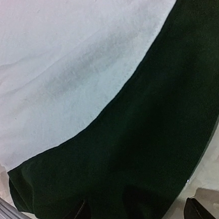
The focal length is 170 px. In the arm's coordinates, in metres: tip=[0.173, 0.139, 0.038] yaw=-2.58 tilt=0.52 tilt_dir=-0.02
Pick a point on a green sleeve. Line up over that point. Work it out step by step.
Green sleeve: pixel (165, 126)
Where the gripper would land: (153, 188)
Error right in the picture ≈ 0.008 m
Error up in the picture ≈ 0.046 m
Picture right, in the arm's axes = (cos(yaw), sin(yaw)) = (cos(-2.58), sin(-2.58)) = (-0.846, -0.533)
Picture up, in the arm's axes = (-sin(yaw), cos(yaw)) = (0.533, -0.846)
Move = error right × picture right + error up × picture up = 0.008 × (-0.846, -0.533) + 0.046 × (0.533, -0.846) = (0.018, -0.043) m
Goal = tip + move = (0.173, 0.139) + (0.018, -0.043) = (0.191, 0.096) m
Distance to move = √(0.018² + (-0.043)²) = 0.047 m
Lined up before the move (within 0.02 m)? 0.047 ≥ 0.02, so no
